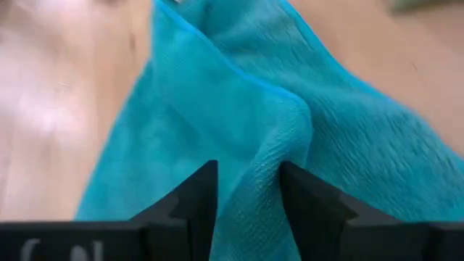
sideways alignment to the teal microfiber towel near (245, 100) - left by 0.003 m
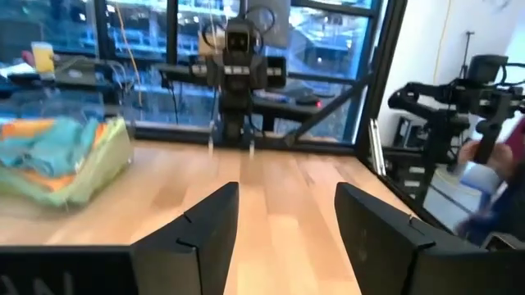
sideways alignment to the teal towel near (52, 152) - left by 0.328 m
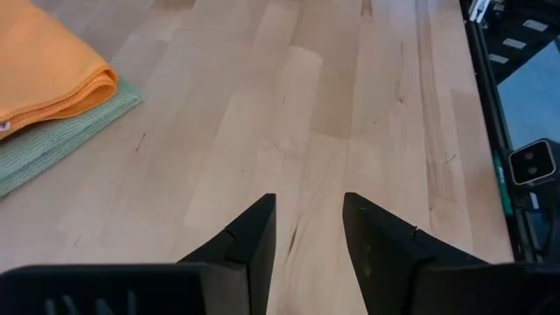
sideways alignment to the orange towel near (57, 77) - left by 0.207 m
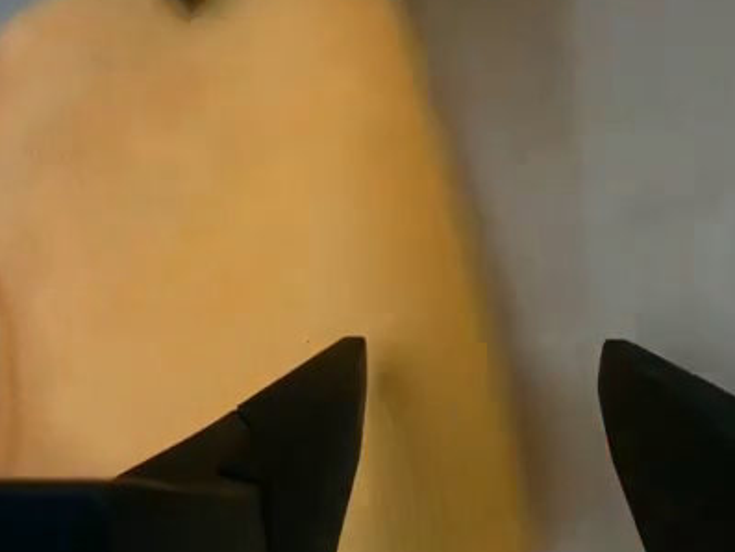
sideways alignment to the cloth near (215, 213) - left by 0.068 m
